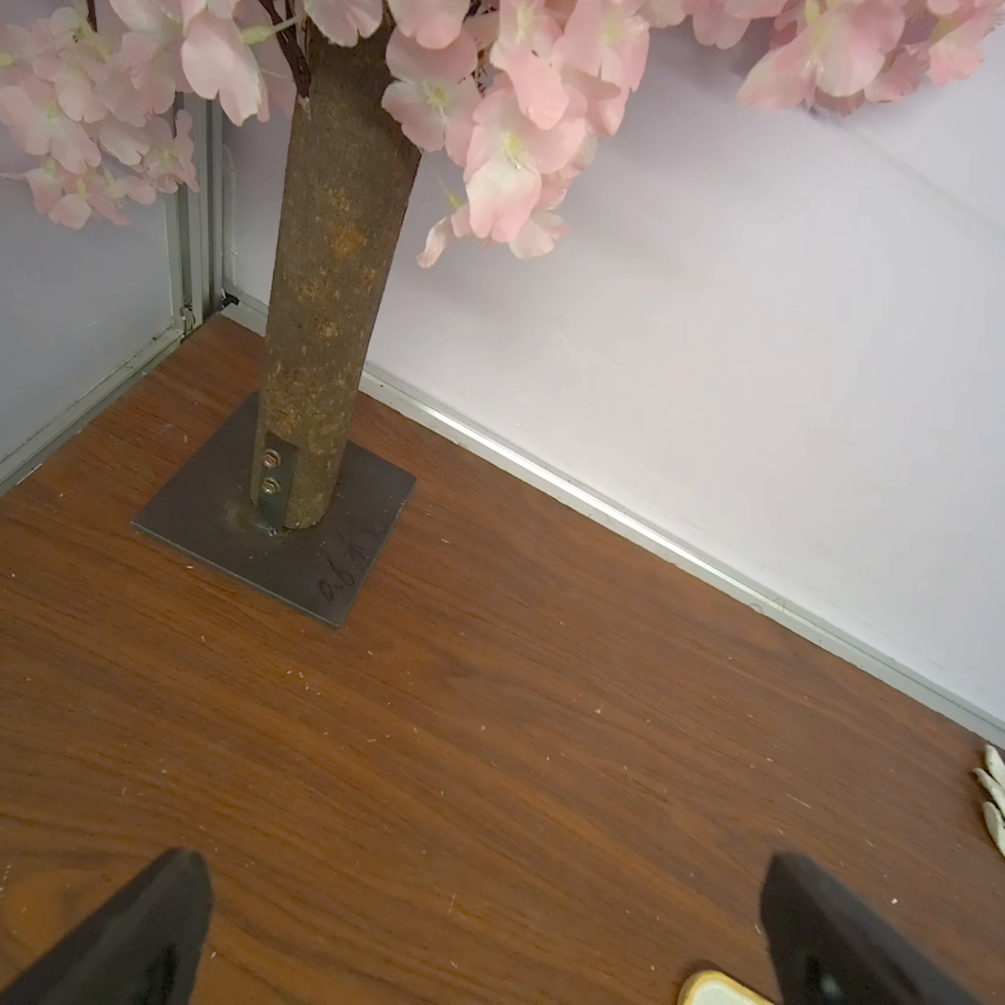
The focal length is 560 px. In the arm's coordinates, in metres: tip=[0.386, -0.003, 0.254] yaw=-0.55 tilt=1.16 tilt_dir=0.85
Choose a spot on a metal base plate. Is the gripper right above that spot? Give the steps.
Metal base plate: at (280, 529)
Spot straight below the gripper: (311, 953)
Error right in the picture ≈ -0.061 m
Error up in the picture ≈ 0.223 m
Picture right, in the arm's axes = (cos(yaw), sin(yaw)) = (cos(-0.55), sin(-0.55)) = (0.853, -0.523)
Picture up, in the arm's axes = (-sin(yaw), cos(yaw)) = (0.523, 0.853)
Move = error right * picture right + error up * picture up = -0.061 * (0.853, -0.523) + 0.223 * (0.523, 0.853) = (0.065, 0.222) m
Goal = tip + move = (0.386, -0.003) + (0.065, 0.222) = (0.451, 0.219) m
Distance to move = sqrt(0.065^2 + 0.222^2) = 0.231 m
Lined up (within 0.02 m)? 0.231 >= 0.02, so no
